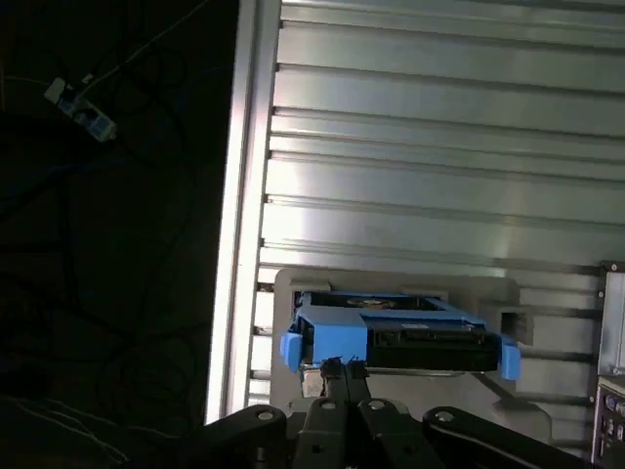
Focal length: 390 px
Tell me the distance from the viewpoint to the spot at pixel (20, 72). 114.1 centimetres
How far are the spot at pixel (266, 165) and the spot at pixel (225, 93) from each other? 91.7 centimetres
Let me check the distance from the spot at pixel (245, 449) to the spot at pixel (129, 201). 118.6 centimetres
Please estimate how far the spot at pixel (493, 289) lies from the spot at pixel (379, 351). 19.6 centimetres
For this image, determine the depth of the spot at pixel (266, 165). 34.9 centimetres
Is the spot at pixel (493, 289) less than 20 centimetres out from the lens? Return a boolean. false
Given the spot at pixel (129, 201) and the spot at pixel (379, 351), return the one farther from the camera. the spot at pixel (129, 201)
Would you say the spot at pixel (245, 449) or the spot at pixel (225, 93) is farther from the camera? the spot at pixel (225, 93)
